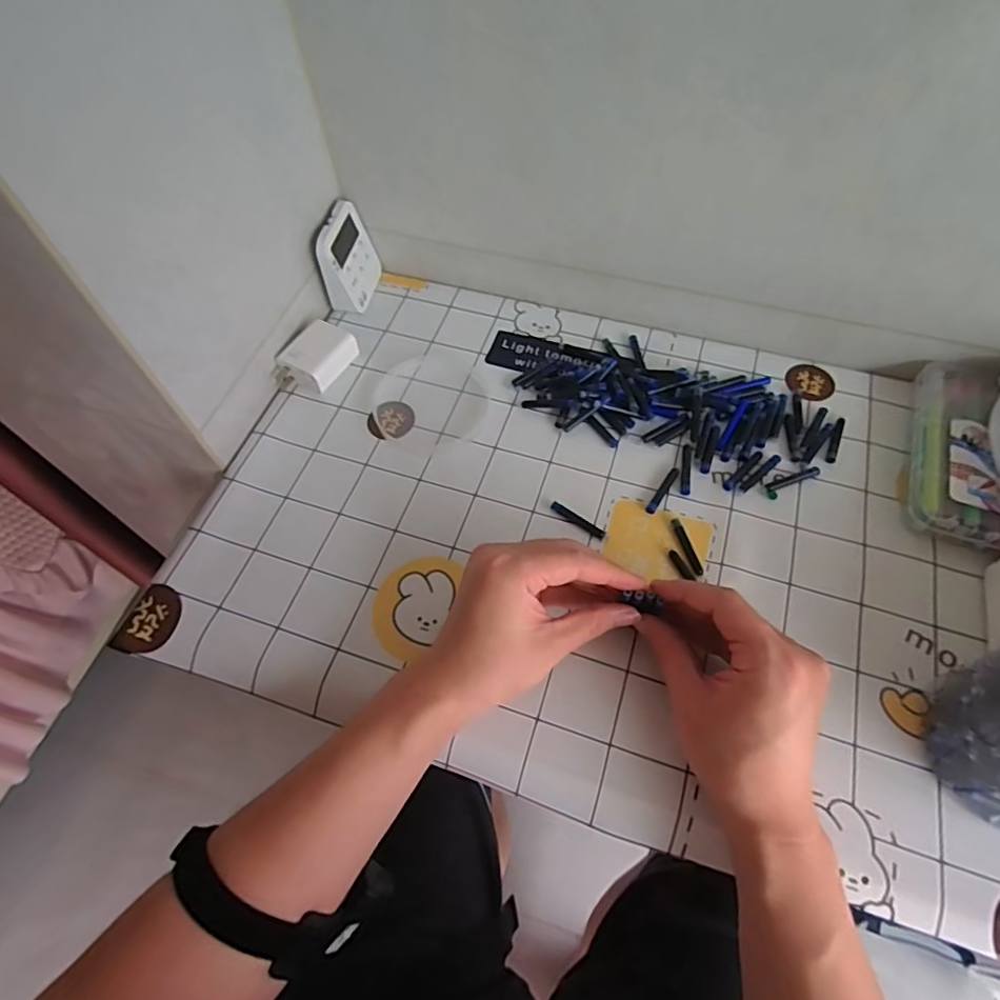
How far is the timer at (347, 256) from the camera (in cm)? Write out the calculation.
Endpoints: (330, 207), (364, 313)
True size ~ 10.5 cm
Apparent size = sqrt((364 - 330)**2 + (313 - 207)**2) = 111 px
Focal length ~ 590 px
Distance from the camera = focal length * true size / apparent size = 590 * 10.5 / 111 = 55.8 cm
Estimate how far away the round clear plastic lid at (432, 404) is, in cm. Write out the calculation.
Endpoints: (370, 403), (488, 403)
True size ~ 10.4 cm
Apparent size = 488 - 370 = 118 px
Distance from the camera = focal length * true size / apparent size = 590 * 10.4 / 118 = 52.0 cm
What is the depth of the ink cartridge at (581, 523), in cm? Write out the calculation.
Endpoints: (550, 505), (604, 538)
True size ~ 4.8 cm
Apparent size = sqrt((604 - 550)**2 + (538 - 505)**2) = 63 px
Distance from the camera = focal length * true size / apparent size = 590 * 4.8 / 63 = 45.0 cm
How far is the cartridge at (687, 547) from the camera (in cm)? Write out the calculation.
Endpoints: (672, 518), (701, 576)
True size ~ 4.8 cm
Apparent size = sqrt((701 - 672)**2 + (576 - 518)**2) = 65 px
Distance from the camera = focal length * true size / apparent size = 590 * 4.8 / 65 = 43.6 cm
